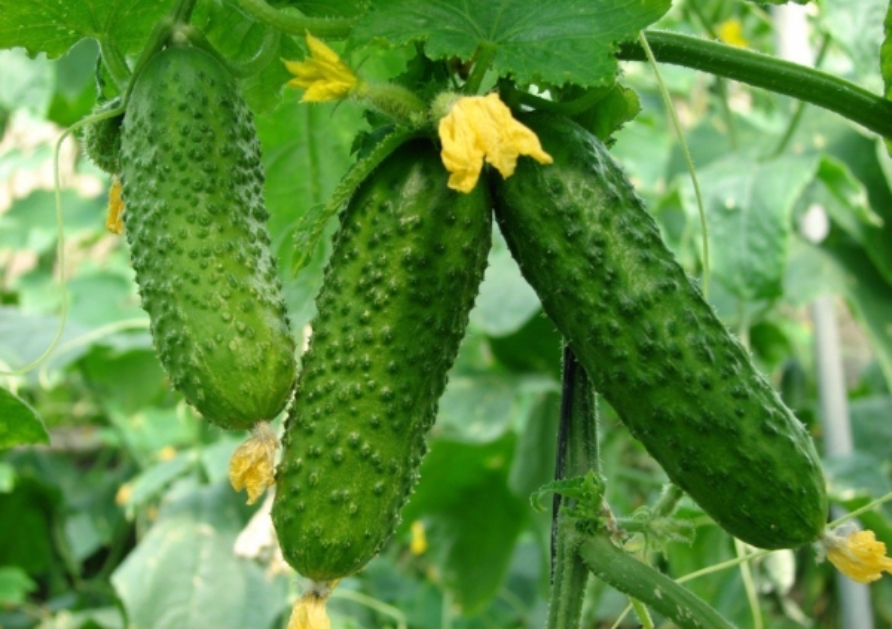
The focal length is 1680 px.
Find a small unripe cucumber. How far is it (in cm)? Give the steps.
Pixel: (376, 360)
Edges: (314, 577), (433, 146)
Apparent span = sqrt((433 - 314)^2 + (577 - 146)^2) = 447 px
Real span: about 10.5 cm
Distance from the camera = focal length * real span / apparent span = 1680 * 10.5 / 447 = 39.5 cm
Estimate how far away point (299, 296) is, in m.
0.532
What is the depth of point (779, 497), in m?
0.382
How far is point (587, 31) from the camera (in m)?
0.388
